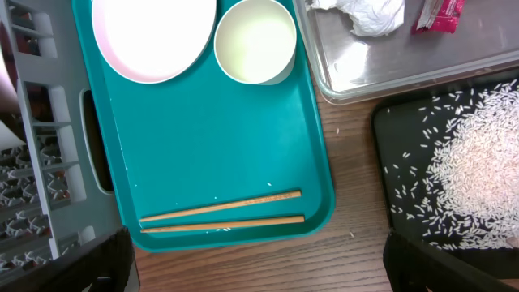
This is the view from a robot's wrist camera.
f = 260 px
[INFO] Cam view up-or-down from the tool axis for the red wrapper: Up
[INFO] up/down move to align with the pink plate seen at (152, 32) (tool frame): Up by 6.2 centimetres
[INFO] fingertip offset to the tissue: Right by 11.2 centimetres, then up by 8.0 centimetres, then forward by 20.7 centimetres
[INFO] jaw alignment to the white cup: Left by 0.2 centimetres, then up by 6.2 centimetres
[INFO] the thin wooden chopstick seen at (294, 194) left/right of gripper: Right
